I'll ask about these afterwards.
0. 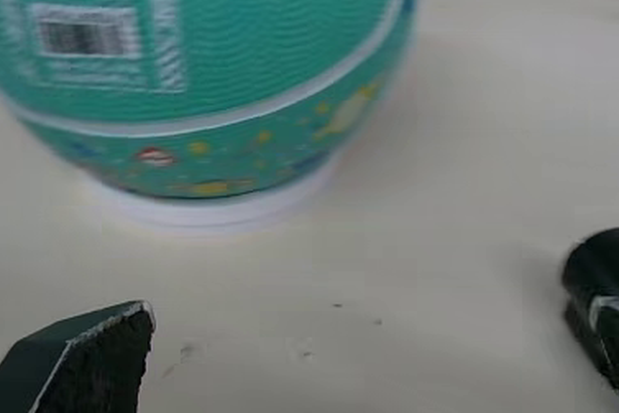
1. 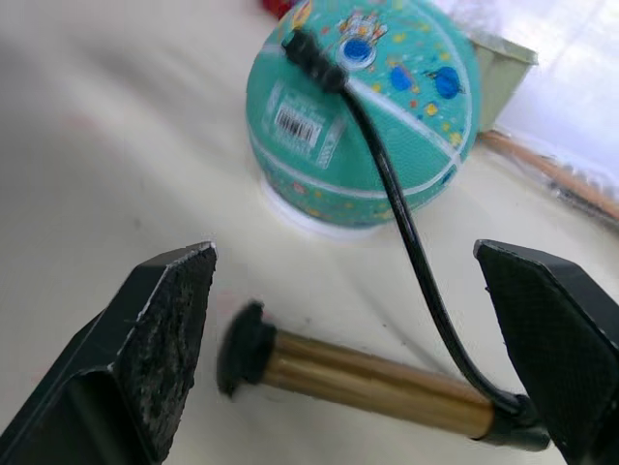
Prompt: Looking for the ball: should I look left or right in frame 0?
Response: left

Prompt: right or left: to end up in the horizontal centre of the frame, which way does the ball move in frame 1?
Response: left

